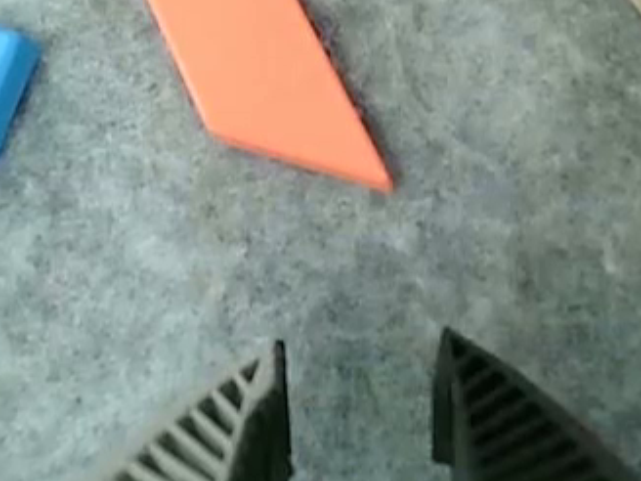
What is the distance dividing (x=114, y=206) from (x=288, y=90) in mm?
41

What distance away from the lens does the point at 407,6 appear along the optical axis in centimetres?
17.1

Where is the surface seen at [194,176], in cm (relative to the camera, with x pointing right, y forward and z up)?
(-2.4, 17.2, 1.2)

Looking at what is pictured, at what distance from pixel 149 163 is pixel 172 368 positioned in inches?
1.57

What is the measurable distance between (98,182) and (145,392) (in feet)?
0.14

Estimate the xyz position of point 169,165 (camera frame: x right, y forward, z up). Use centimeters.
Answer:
(-2.9, 17.3, 1.5)

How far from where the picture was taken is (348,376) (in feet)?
0.53

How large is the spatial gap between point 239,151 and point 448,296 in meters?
0.05

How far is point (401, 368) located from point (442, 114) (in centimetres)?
4.8

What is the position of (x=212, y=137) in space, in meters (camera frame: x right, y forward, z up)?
(-0.021, 0.174, 0.020)

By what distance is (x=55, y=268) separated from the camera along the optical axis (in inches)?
6.83

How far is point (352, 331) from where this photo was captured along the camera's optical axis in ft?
0.54

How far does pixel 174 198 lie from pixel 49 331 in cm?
3.4

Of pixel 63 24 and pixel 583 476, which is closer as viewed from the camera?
pixel 583 476

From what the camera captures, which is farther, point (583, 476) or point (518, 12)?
point (518, 12)

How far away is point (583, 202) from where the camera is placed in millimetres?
160

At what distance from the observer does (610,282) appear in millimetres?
157

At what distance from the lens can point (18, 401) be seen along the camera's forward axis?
0.562ft

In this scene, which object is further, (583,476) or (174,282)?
(174,282)

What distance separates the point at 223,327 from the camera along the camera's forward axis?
16.7 cm

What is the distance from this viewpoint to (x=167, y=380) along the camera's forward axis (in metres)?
0.17
